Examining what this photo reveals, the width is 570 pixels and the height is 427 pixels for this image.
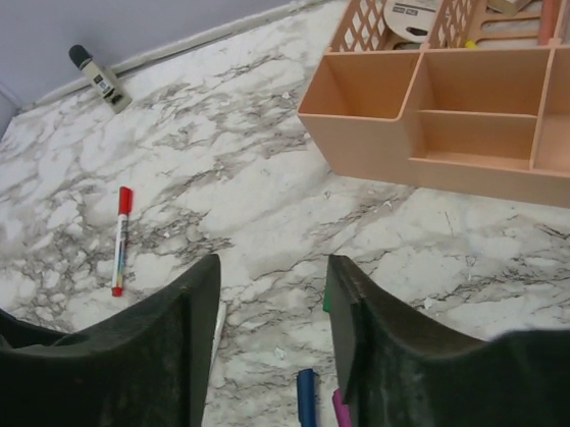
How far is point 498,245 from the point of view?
0.937 feet

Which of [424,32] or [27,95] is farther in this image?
[27,95]

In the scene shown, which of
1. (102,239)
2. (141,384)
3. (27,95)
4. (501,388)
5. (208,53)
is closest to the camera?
(501,388)

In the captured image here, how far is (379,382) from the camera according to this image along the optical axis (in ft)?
0.225

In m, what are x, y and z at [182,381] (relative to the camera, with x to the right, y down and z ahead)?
(-0.024, 0.040, 0.094)

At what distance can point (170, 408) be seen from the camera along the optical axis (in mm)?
85

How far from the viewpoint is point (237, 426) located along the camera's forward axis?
0.309m

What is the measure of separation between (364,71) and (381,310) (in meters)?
0.274

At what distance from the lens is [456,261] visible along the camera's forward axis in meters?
0.293

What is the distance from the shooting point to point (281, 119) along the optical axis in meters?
0.443

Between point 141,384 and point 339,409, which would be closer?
point 141,384

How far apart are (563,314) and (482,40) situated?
258mm

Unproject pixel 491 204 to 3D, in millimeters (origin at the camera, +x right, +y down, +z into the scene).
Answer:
(157, -7, 301)

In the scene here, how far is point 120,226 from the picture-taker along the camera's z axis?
465mm

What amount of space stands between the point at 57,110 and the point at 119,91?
185mm

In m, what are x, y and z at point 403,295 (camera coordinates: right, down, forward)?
(0.089, 0.061, 0.299)

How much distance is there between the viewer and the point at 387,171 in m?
0.332

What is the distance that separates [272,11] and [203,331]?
1.760ft

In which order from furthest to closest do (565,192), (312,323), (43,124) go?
(43,124)
(312,323)
(565,192)

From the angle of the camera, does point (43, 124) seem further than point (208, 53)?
Yes

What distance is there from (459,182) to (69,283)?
0.433m

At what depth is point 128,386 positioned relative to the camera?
0.207 ft

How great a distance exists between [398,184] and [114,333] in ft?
0.979
